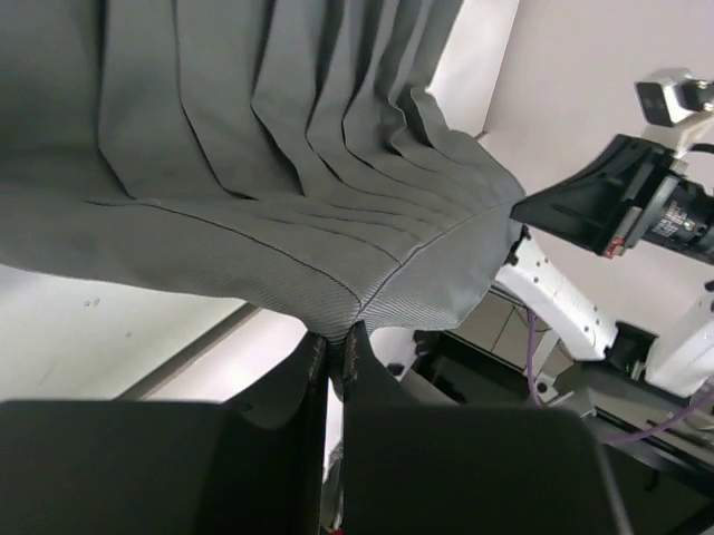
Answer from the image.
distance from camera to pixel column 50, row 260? 174 millimetres
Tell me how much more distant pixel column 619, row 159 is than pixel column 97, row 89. 175 millimetres
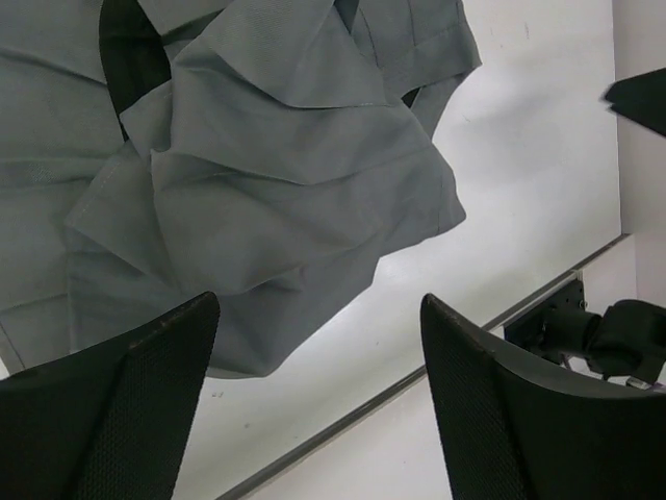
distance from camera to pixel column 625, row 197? 695 millimetres
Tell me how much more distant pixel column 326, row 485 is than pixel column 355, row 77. 112 millimetres
